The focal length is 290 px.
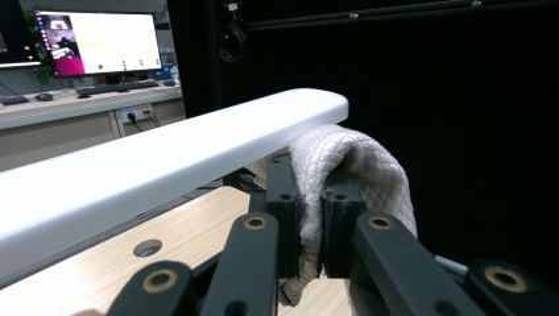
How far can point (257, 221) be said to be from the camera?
7.3 cm

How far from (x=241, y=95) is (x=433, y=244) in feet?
3.71

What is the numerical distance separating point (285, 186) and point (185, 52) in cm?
151.7

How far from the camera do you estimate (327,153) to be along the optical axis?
0.09 metres

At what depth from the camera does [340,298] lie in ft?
1.32

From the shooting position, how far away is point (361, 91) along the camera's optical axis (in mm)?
1123

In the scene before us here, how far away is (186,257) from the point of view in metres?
0.50

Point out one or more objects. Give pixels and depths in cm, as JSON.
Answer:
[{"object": "grey quilted cloth", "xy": [356, 165], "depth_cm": 9.7}, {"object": "lit monitor", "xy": [99, 42], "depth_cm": 171.7}]

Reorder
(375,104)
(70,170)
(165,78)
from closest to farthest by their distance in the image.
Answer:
(70,170) < (375,104) < (165,78)

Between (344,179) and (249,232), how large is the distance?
1.48 inches

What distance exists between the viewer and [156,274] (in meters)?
0.06

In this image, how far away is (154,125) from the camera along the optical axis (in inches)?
67.17

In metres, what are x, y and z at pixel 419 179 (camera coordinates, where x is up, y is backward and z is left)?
(-0.082, -1.104, -0.545)

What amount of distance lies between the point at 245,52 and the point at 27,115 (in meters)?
1.02

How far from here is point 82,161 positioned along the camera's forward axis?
83 millimetres

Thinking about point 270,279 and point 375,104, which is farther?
point 375,104

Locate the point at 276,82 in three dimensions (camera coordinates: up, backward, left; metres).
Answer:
(0.363, -1.358, 0.014)

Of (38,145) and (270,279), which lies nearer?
(270,279)
